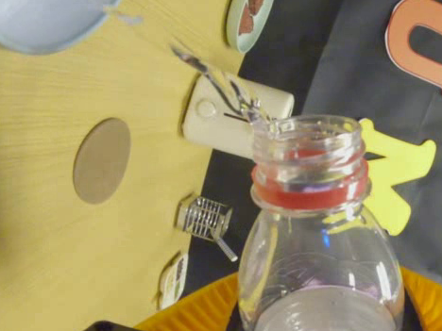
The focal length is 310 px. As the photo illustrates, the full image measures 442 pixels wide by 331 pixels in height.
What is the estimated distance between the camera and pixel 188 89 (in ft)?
1.511

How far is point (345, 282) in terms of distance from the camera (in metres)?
0.084

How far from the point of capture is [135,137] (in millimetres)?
366

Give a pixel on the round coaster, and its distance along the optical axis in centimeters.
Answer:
(102, 160), 31.2 centimeters

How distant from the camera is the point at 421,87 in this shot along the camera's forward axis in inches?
29.03

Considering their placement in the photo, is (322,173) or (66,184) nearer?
(322,173)

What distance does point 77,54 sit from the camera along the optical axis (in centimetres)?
22.3

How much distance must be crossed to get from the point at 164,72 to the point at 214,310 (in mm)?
335

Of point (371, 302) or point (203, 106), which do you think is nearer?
point (371, 302)

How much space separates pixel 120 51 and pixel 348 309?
29.6 cm

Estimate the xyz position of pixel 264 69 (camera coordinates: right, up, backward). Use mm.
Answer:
(101, 287, -769)

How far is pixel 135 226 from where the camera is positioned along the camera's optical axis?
43.2 centimetres

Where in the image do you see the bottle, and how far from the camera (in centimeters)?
(319,272), 8.8 centimeters

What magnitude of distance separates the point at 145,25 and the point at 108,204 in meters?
0.225

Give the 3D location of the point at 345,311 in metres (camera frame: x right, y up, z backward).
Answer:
(0.035, -0.055, -0.083)

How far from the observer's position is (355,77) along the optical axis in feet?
2.453

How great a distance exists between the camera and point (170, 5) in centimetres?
30.9

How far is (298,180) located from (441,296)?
0.256 ft

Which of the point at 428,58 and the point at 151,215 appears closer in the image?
the point at 151,215
